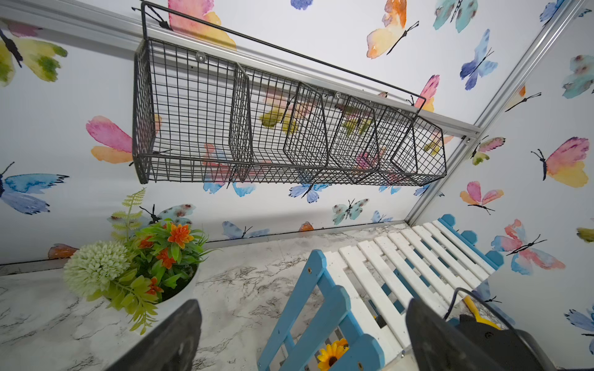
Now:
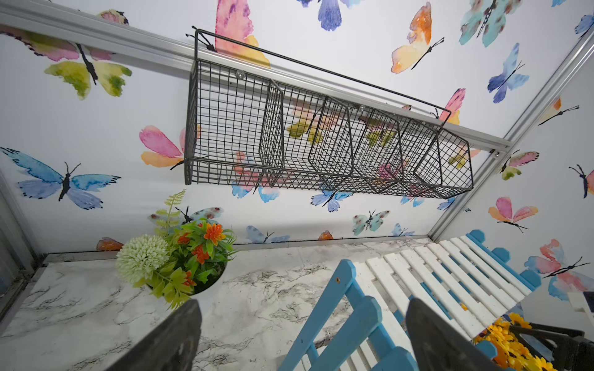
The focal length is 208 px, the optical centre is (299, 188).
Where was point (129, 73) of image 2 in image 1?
[64, 53]
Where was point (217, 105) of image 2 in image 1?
[176, 92]
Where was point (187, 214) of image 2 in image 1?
[153, 213]
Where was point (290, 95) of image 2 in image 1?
[260, 80]
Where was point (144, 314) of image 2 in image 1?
[107, 325]
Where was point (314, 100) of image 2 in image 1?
[286, 87]
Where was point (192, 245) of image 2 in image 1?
[156, 249]
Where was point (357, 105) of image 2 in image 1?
[332, 92]
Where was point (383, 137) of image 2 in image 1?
[360, 125]
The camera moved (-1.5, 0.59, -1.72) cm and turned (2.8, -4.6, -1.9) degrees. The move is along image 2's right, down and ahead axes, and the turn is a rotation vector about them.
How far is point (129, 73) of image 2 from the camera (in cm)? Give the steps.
Same point in image 1: (64, 53)
Lens distortion: small, but non-square pixels can throw off triangulation
Depth by eye ≈ 30.8 cm
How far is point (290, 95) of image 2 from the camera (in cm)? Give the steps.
Same point in image 1: (260, 80)
Lens distortion: small
With the camera's turn undone = (260, 80) rotated by (-2.8, 4.6, 1.9) degrees = (281, 93)
Shift in x = 281 − 290 = -9 px, too small to triangulate
Depth by eye ≈ 37.5 cm
